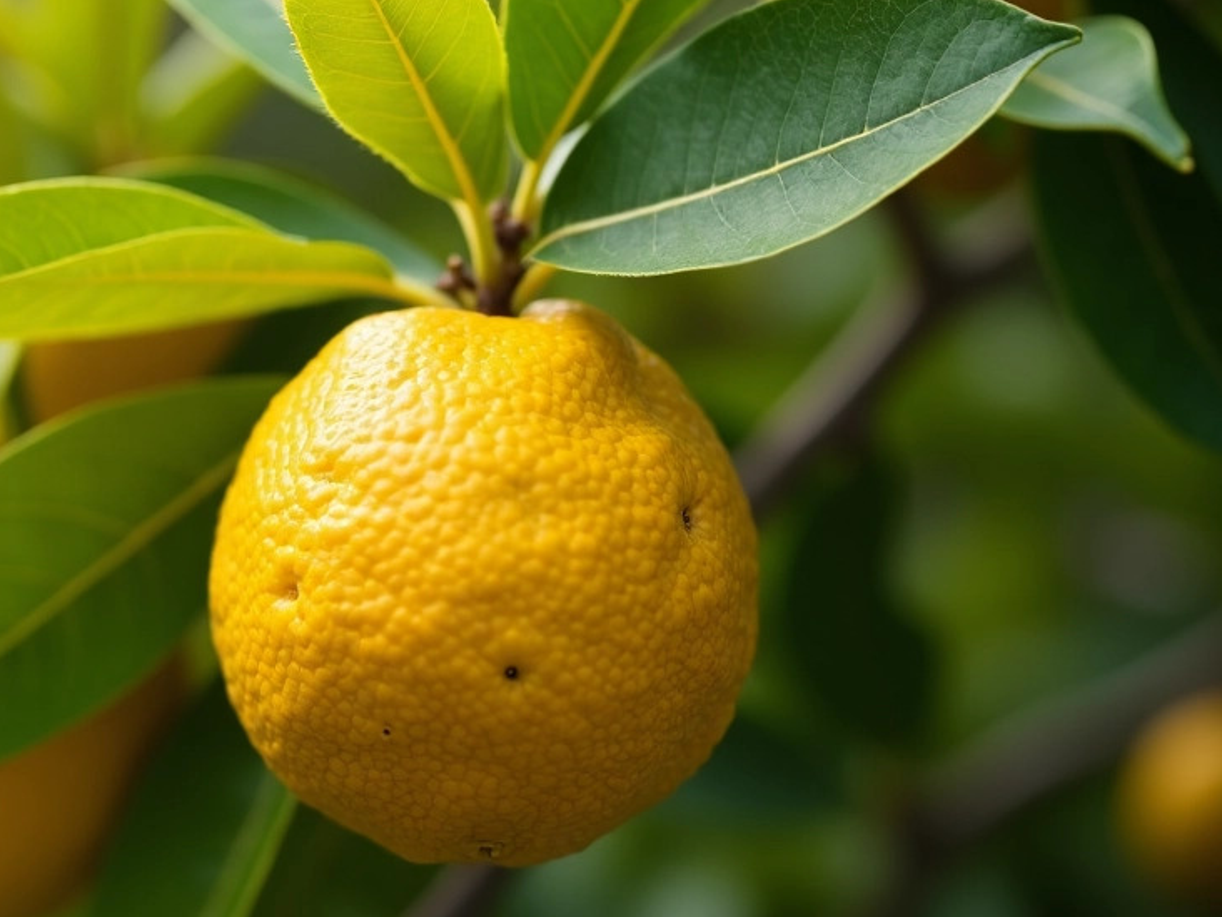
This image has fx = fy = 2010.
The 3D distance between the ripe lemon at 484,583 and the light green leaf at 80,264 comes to 6.4 cm.
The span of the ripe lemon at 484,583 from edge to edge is 6.5 cm.
